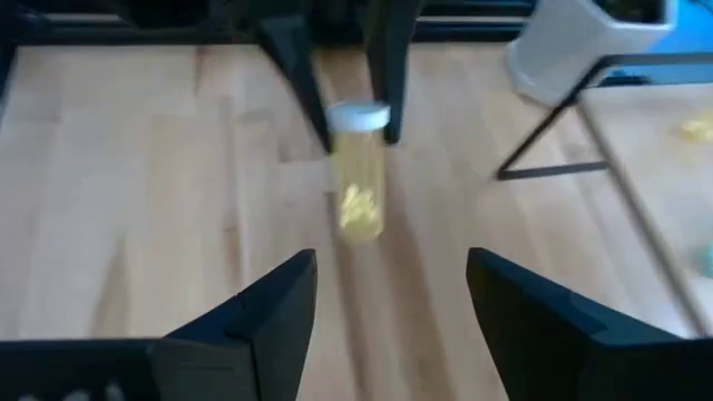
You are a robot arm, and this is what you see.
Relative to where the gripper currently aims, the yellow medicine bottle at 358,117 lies 0.013 m left and 0.034 m up.
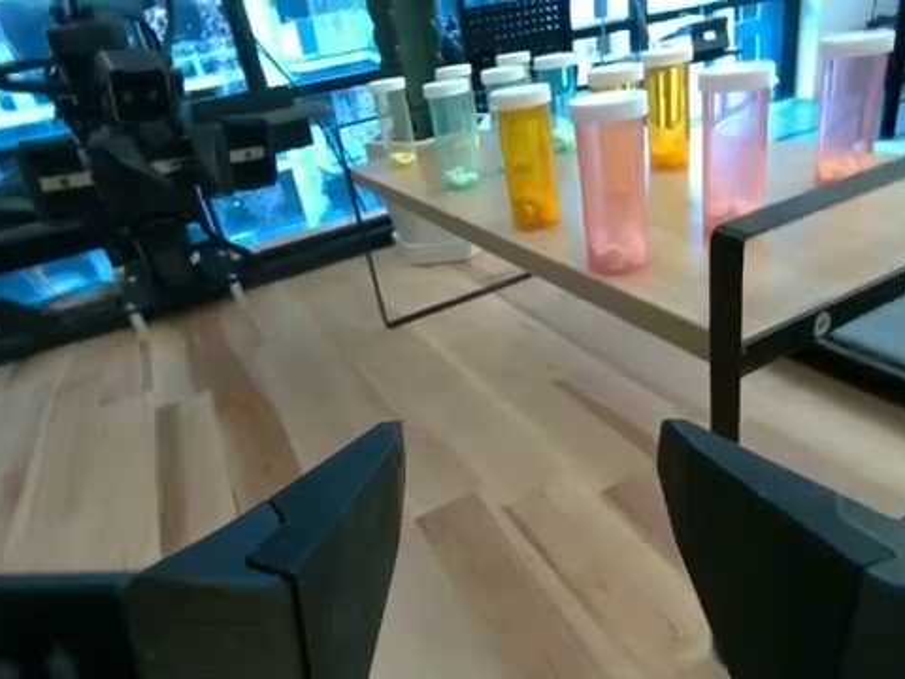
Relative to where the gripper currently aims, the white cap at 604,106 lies 0.028 m right and 0.057 m up.
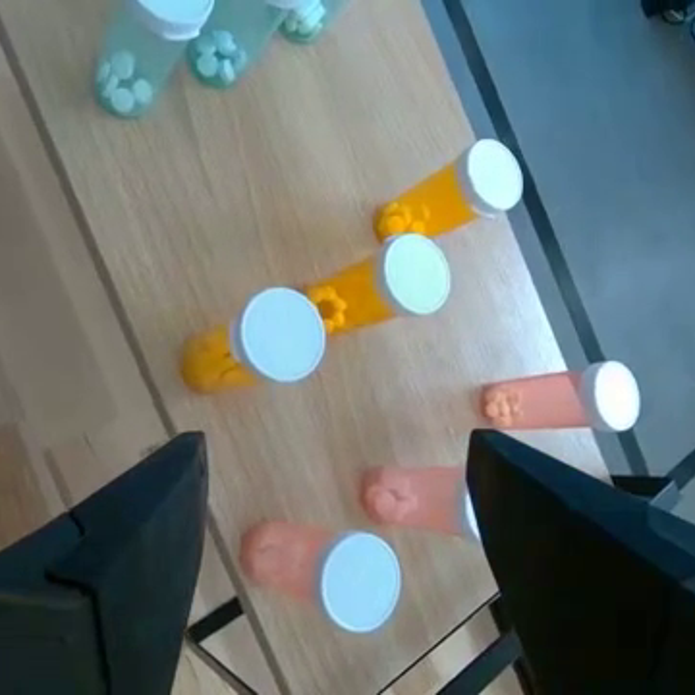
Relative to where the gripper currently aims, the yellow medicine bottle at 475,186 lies 0.057 m right and 0.031 m up.
